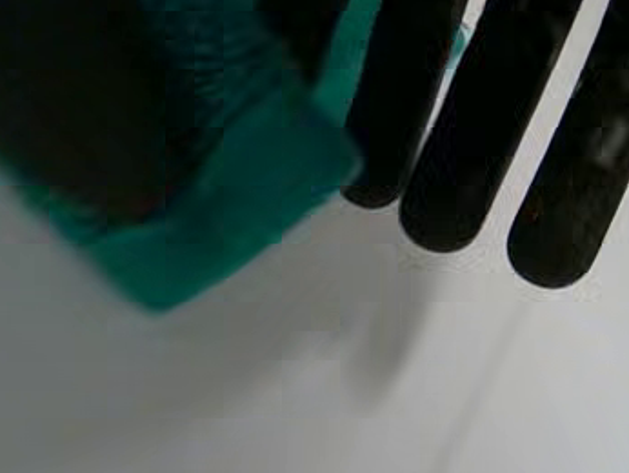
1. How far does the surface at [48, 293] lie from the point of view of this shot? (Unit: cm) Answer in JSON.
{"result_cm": 12.7}
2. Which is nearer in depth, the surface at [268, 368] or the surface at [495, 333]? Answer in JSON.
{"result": "surface at [268, 368]"}
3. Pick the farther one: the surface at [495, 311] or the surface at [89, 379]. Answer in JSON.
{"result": "surface at [495, 311]"}
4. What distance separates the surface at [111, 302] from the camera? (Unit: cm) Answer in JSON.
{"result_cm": 13.2}
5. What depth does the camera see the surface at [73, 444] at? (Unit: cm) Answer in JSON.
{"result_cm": 11.8}
